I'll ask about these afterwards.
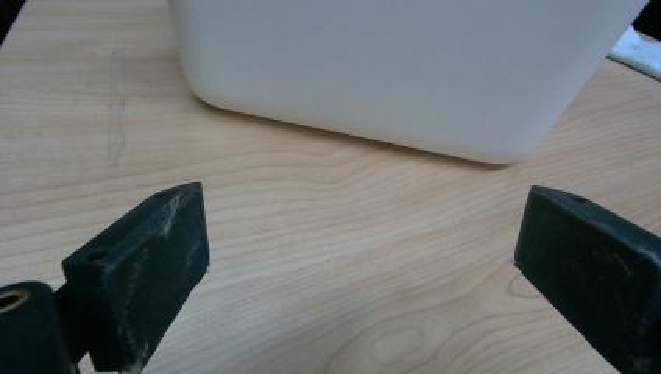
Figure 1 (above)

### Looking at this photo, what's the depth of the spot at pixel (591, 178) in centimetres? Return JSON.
{"result_cm": 23.9}

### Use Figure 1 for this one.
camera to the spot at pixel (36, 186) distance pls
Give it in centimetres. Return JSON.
{"result_cm": 17.3}

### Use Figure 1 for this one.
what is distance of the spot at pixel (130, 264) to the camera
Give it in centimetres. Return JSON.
{"result_cm": 6.2}

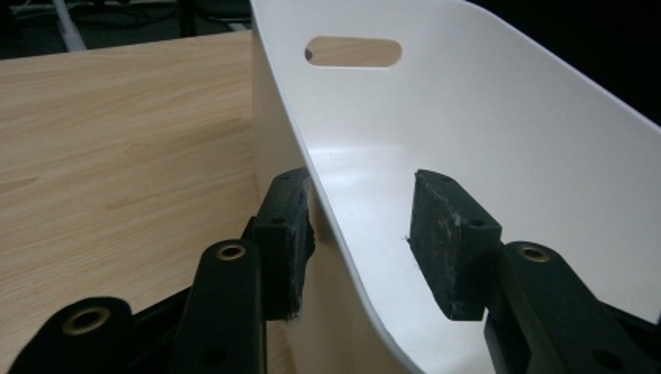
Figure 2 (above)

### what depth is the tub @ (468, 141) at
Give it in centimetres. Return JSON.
{"result_cm": 29.3}

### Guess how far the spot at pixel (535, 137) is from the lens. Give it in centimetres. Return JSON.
{"result_cm": 24.1}

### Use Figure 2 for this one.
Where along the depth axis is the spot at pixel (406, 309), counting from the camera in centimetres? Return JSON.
{"result_cm": 23.0}

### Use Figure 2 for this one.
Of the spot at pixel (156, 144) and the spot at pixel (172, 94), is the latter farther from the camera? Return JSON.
{"result": true}

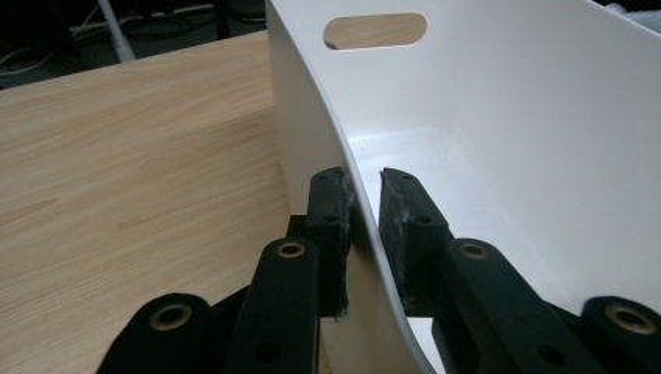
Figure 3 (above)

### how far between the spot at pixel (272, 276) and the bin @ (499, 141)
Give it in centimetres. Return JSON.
{"result_cm": 26.0}

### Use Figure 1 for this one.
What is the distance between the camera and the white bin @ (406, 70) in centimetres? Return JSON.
{"result_cm": 18.6}

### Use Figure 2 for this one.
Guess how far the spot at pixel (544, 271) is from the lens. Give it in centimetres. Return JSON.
{"result_cm": 6.5}

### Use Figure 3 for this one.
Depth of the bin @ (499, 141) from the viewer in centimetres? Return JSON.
{"result_cm": 27.1}

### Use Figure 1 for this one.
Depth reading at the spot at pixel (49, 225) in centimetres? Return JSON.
{"result_cm": 15.8}

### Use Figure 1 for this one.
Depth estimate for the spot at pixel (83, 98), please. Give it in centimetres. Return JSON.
{"result_cm": 22.9}

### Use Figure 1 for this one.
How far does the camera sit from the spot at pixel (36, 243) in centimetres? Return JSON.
{"result_cm": 15.0}

